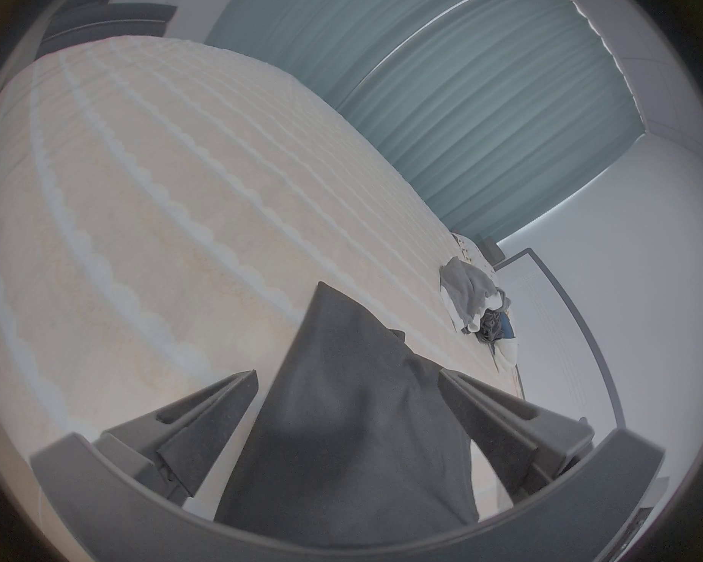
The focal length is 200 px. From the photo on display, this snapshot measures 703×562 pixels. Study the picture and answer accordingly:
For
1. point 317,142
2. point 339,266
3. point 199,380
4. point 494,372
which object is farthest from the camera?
point 494,372

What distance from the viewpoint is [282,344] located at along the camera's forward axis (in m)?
0.142

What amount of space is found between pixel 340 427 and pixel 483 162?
175.3 cm

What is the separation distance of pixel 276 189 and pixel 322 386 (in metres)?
0.222

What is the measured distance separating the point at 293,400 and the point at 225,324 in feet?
0.225

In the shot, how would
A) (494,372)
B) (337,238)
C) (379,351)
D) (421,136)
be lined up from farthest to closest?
(421,136)
(494,372)
(337,238)
(379,351)

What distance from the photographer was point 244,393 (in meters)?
0.077

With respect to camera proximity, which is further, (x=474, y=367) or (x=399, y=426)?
(x=474, y=367)

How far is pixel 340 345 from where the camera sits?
16.0 centimetres

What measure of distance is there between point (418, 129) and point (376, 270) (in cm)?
144.7

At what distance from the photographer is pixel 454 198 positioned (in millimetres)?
1416

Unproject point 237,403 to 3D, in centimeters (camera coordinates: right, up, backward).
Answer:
(-5.0, -5.4, -7.1)

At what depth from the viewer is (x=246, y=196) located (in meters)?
0.183

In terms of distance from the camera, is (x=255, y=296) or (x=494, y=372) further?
(x=494, y=372)

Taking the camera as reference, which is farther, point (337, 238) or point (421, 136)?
point (421, 136)

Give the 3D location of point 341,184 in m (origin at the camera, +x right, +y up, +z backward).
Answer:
(-0.018, 0.189, -0.364)

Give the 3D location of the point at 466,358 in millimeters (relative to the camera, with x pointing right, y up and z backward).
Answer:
(264, -176, -398)

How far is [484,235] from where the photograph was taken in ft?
5.083

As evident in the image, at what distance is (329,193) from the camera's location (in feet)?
1.022

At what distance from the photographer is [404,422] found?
0.162m

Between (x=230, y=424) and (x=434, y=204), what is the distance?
5.723 feet

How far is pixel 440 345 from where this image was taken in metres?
0.327

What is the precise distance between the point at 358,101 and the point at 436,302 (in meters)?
1.520
